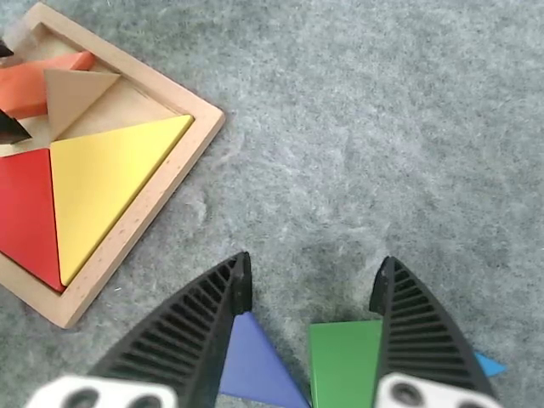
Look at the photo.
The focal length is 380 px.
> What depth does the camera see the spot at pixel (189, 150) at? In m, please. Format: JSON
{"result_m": 0.198}
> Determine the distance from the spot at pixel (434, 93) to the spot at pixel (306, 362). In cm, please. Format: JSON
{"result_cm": 15.6}
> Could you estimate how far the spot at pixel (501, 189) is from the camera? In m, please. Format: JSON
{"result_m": 0.198}
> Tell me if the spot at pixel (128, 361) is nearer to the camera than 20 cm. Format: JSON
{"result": true}
